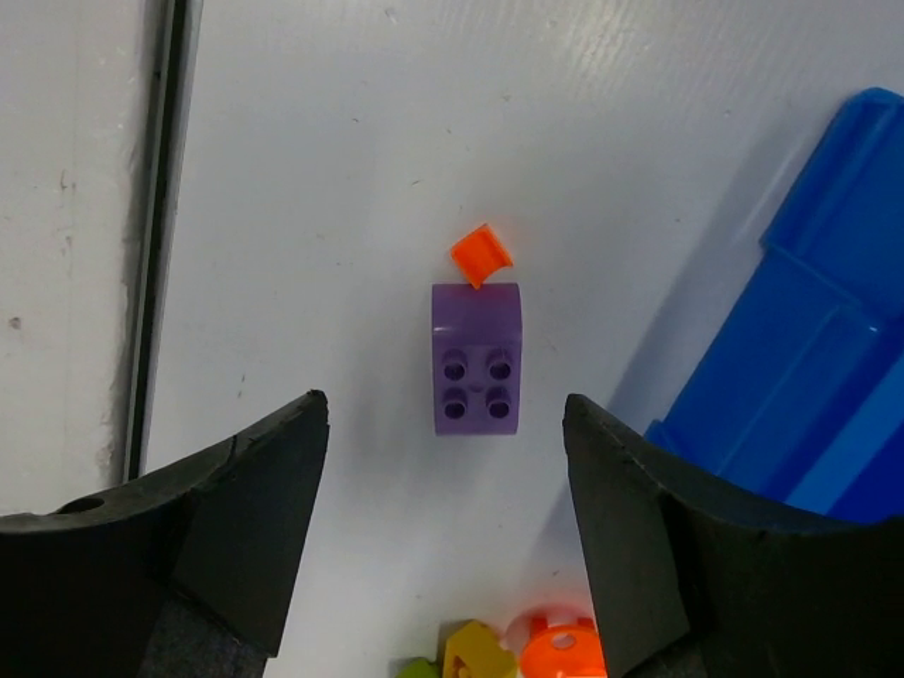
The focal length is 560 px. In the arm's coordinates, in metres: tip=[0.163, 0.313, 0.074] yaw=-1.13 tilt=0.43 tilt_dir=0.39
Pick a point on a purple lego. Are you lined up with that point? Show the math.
Purple lego: pixel (475, 321)
Spot straight below the gripper: (446, 325)
Offset right in the image ≈ 0.010 m
Offset up in the image ≈ 0.000 m
Image right, in the arm's axes = (cos(yaw), sin(yaw)) = (cos(-1.13), sin(-1.13)) = (0.427, -0.904)
Image up, in the arm's axes = (-sin(yaw), cos(yaw)) = (0.904, 0.427)
Move = offset right * image right + offset up * image up = 0.010 * (0.427, -0.904) + 0.000 * (0.904, 0.427) = (0.004, -0.009) m
Goal = tip + move = (0.163, 0.313) + (0.004, -0.009) = (0.167, 0.304) m
Length of the move = sqrt(0.004^2 + (-0.009)^2) = 0.010 m
Lined up (within 0.02 m)? 0.010 < 0.02, so yes
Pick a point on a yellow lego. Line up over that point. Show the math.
Yellow lego: pixel (475, 656)
Spot straight below the gripper: (446, 325)
Offset right in the image ≈ 0.012 m
Offset up in the image ≈ -0.175 m
Image right, in the arm's axes = (cos(yaw), sin(yaw)) = (cos(-1.13), sin(-1.13)) = (0.427, -0.904)
Image up, in the arm's axes = (-sin(yaw), cos(yaw)) = (0.904, 0.427)
Move = offset right * image right + offset up * image up = 0.012 * (0.427, -0.904) + (-0.175) * (0.904, 0.427) = (-0.153, -0.086) m
Goal = tip + move = (0.163, 0.313) + (-0.153, -0.086) = (0.010, 0.227) m
Length of the move = sqrt((-0.153)^2 + (-0.086)^2) = 0.176 m
Lined up before moving (within 0.02 m)? 0.176 >= 0.02, so no
